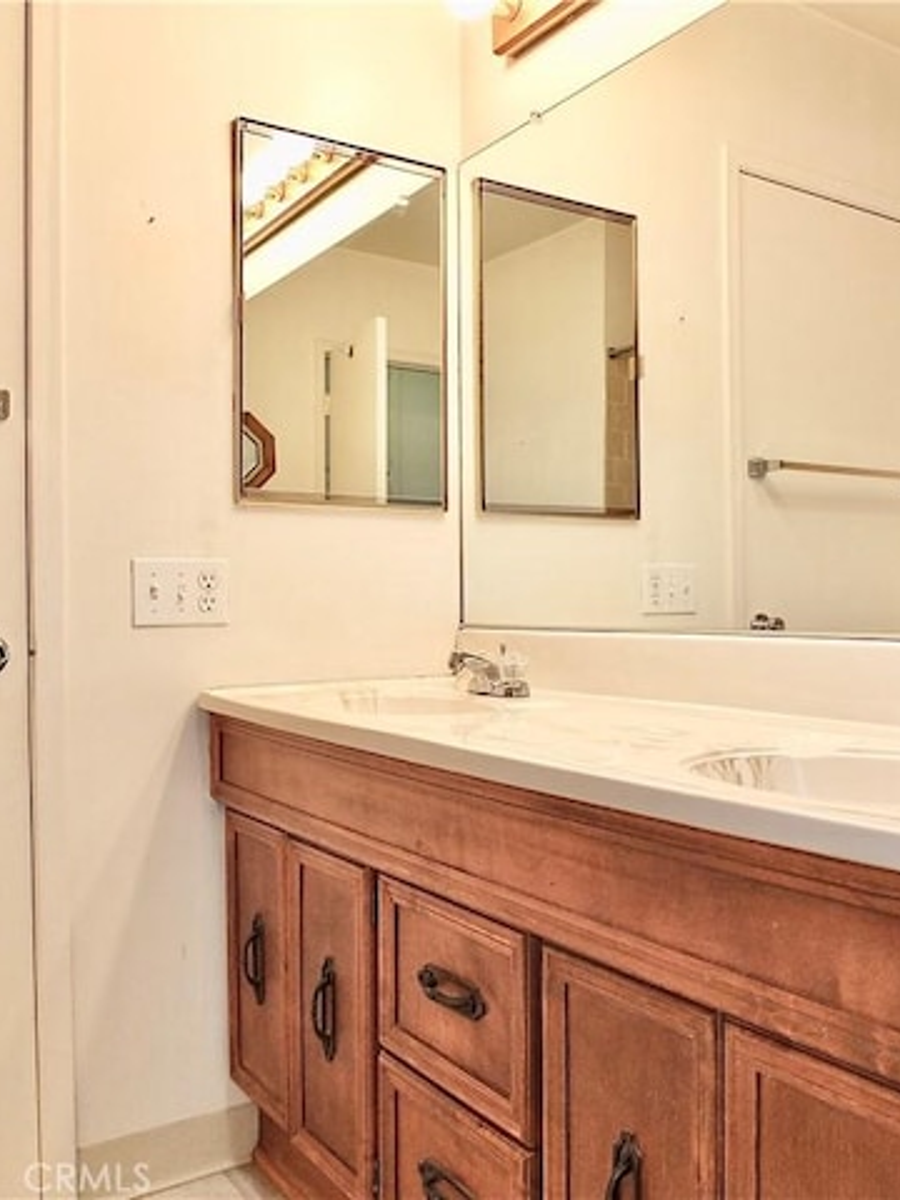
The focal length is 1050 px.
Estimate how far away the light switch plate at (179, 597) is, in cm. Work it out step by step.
Endpoints: (131, 592), (227, 592)
True size ≈ 16.7 cm
Apparent size = 227 - 131 = 96 px
Depth = focal length · true size / apparent size = 1050 · 16.7 / 96 = 182.7 cm
